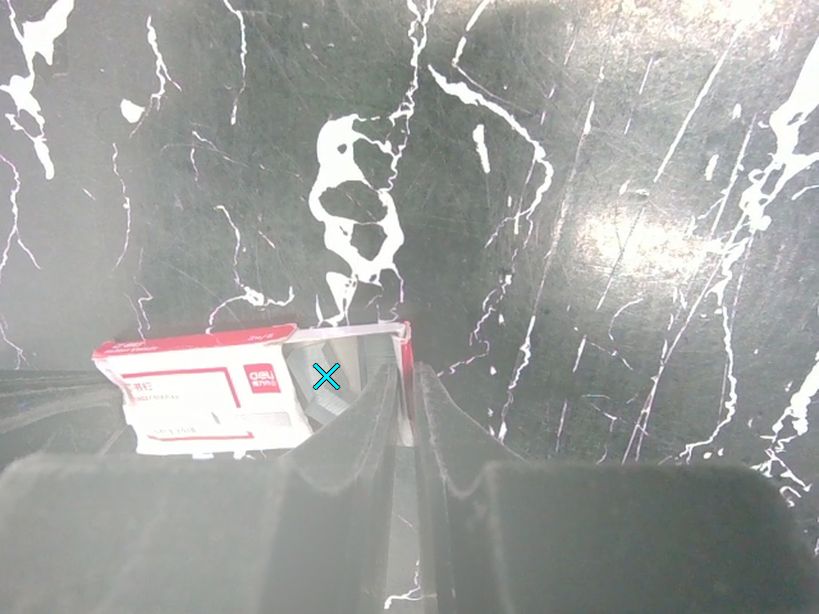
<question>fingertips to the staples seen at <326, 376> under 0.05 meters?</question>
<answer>Yes.</answer>
